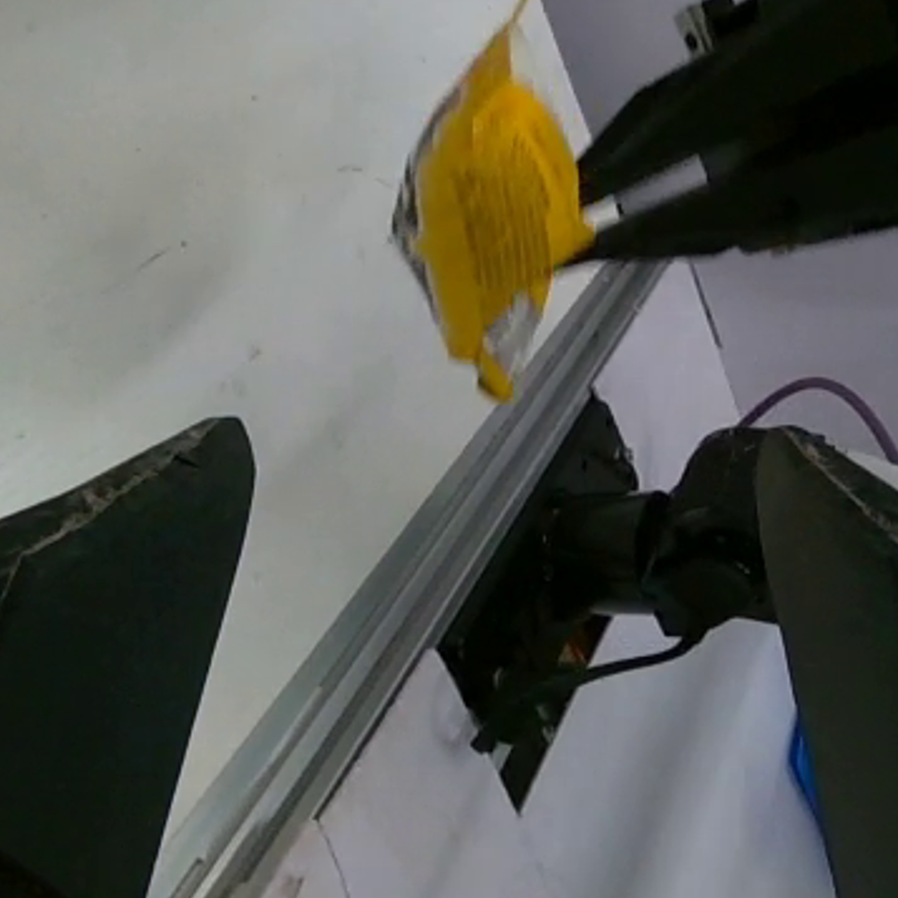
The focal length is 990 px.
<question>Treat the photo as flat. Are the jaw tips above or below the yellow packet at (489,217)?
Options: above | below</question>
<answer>below</answer>
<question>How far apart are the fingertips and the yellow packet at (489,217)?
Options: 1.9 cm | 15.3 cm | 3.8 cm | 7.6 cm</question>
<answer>7.6 cm</answer>
